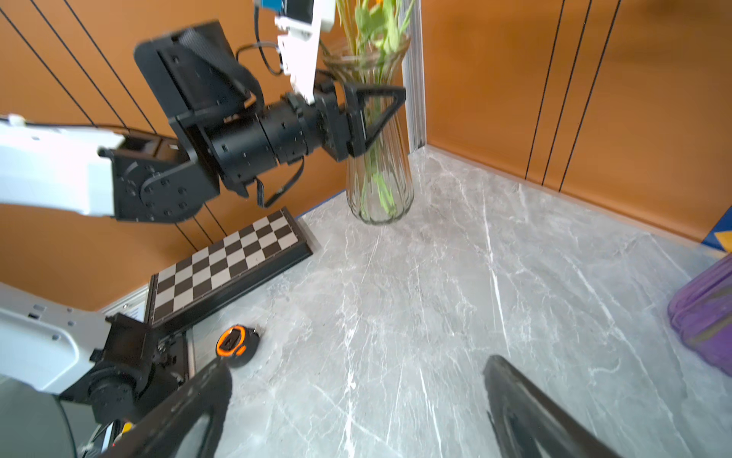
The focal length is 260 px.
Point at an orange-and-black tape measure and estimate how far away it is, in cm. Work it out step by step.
Position in the image: (237, 344)
Opposite edges: (223, 333), (253, 355)
Span in the image = sqrt((253 - 223)^2 + (355 - 333)^2) = 37 px
Actual span: about 5.8 cm
Depth = focal length * actual span / span in the image = 260 * 5.8 / 37 = 40.8 cm
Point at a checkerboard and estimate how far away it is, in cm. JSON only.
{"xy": [219, 268], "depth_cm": 52.3}
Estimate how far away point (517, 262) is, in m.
0.425
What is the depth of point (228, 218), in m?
0.639
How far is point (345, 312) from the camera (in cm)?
42.9
